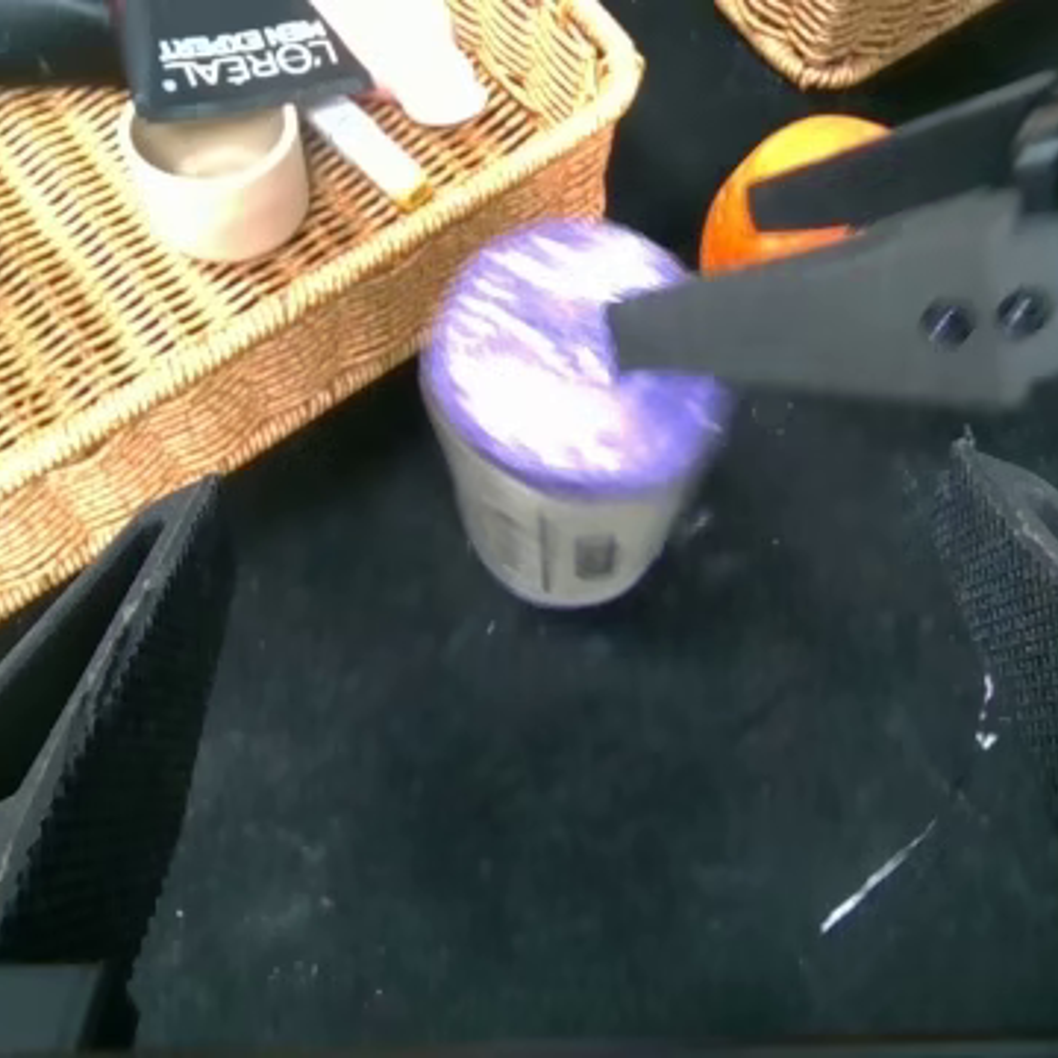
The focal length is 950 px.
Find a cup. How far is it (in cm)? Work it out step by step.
Position in the image: (183, 166)
Edge pixels: (132, 181), (305, 184)
Size in pixels = sqrt((305 - 132)**2 + (184 - 181)**2) = 173 px
Actual size ~ 5.3 cm
Depth = focal length * actual size / size in pixels = 950 * 5.3 / 173 = 29.1 cm
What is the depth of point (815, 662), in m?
0.299
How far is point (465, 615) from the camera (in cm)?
29.8
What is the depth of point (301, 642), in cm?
29.3
